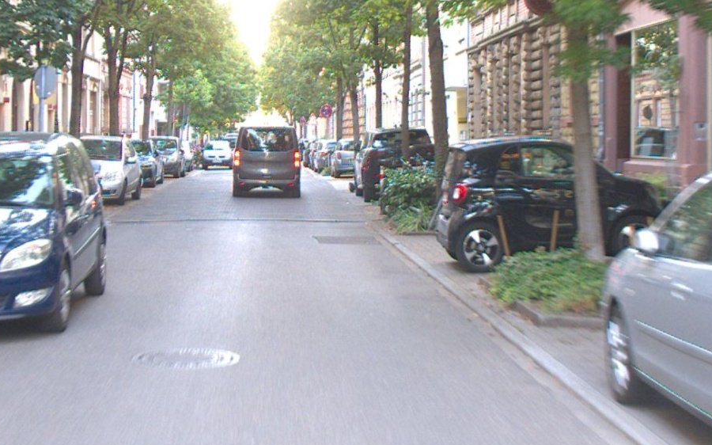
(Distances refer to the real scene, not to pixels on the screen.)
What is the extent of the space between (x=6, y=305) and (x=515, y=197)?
7.27 metres

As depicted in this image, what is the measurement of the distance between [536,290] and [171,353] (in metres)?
4.18

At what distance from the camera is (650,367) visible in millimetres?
7472

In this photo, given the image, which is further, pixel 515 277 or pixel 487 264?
pixel 487 264

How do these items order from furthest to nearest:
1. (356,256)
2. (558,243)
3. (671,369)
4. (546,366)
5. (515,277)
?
1. (356,256)
2. (558,243)
3. (515,277)
4. (546,366)
5. (671,369)

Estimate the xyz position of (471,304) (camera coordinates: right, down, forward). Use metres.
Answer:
(1.14, 0.77, 12.85)

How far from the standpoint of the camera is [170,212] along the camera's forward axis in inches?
1117

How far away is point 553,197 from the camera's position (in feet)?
50.7

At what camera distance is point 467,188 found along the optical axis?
49.9ft

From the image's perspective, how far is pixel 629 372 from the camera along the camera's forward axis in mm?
7957

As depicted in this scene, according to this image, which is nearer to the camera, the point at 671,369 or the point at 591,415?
the point at 671,369

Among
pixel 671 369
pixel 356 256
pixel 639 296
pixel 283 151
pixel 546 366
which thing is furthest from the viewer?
pixel 283 151

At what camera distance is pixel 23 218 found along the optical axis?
10.5 metres

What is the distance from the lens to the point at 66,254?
10.4 m

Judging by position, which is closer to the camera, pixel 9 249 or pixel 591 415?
pixel 591 415

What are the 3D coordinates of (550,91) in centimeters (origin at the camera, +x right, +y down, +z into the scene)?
(483, -312, 3192)

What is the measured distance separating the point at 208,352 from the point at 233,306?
276 cm

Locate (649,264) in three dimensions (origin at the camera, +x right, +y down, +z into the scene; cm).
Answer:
(170, 23, 756)

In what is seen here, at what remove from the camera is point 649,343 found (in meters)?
7.55

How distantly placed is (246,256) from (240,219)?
863cm

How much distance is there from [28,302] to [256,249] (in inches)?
341

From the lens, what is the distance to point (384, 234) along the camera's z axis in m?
22.5

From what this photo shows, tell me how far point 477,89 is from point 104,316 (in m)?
31.5
